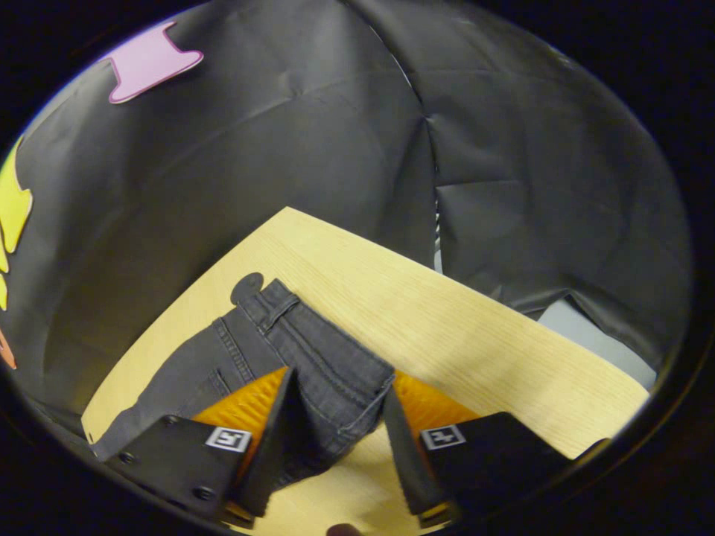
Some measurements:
Prompt: The dark grey jeans at [295, 350] or the spot at [356, 392], which one's closer?
Response: the spot at [356, 392]

Prompt: Taking the light wooden table at [451, 327] as the closer one, how much farther is the spot at [410, 240]? Give it in centimetres. Round it.
Response: about 51 cm

Prompt: please estimate depth for the spot at [305, 387]
Give it in centimetres. Round it.
Response: about 14 cm

Prompt: Estimate the distance from the camera to the spot at [359, 320]. Give it in centimetres. Round it.
Response: about 18 cm

Prompt: camera distance: the spot at [219, 126] less than the spot at [488, 342]?
Response: no

Prompt: What's the camera depth reading for the spot at [229, 107]? Give it in centimetres. Round it.
Response: about 26 cm

Prompt: If you stretched a string from the light wooden table at [451, 327] straight to the dark grey jeans at [295, 350], how long would it be? Give it in centimetres. Round it.
Response: about 11 cm

Prompt: Distance, the spot at [229, 107] to the spot at [488, 342]? Give it in centimetres. Round it.
Response: about 47 cm

